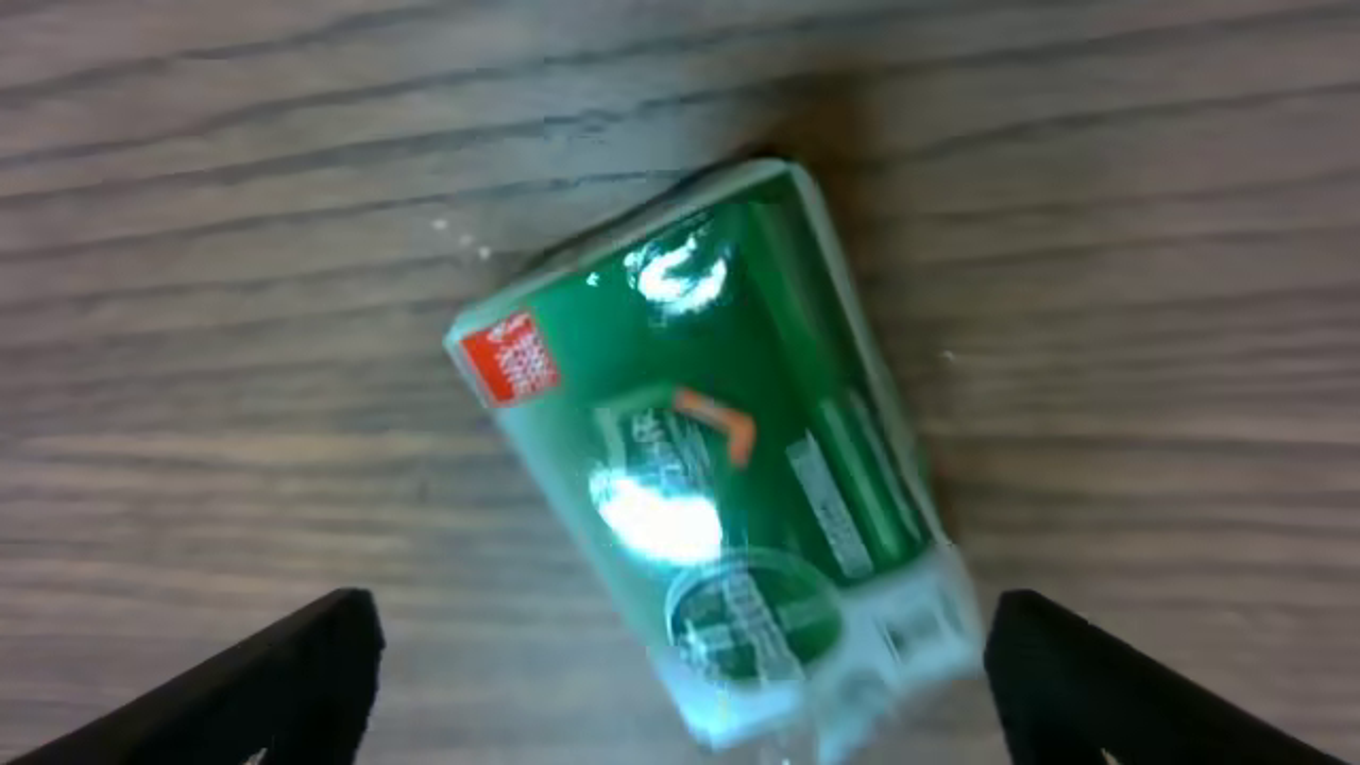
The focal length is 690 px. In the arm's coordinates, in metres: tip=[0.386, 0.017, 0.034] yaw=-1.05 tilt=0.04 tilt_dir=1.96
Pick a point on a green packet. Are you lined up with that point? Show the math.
Green packet: at (715, 468)
Spot straight below the gripper: (676, 579)
Error right in the picture ≈ 0.006 m
Error up in the picture ≈ 0.020 m
Picture right, in the arm's axes = (cos(yaw), sin(yaw)) = (cos(-1.05), sin(-1.05)) = (0.498, -0.867)
Picture up, in the arm's axes = (-sin(yaw), cos(yaw)) = (0.867, 0.498)
Move = error right × picture right + error up × picture up = 0.006 × (0.498, -0.867) + 0.020 × (0.867, 0.498) = (0.020, 0.005) m
Goal = tip + move = (0.386, 0.017) + (0.020, 0.005) = (0.406, 0.022) m
Length of the move = √(0.020² + 0.005²) = 0.021 m
Lined up (within 0.02 m)? 0.021 ≥ 0.02, so no
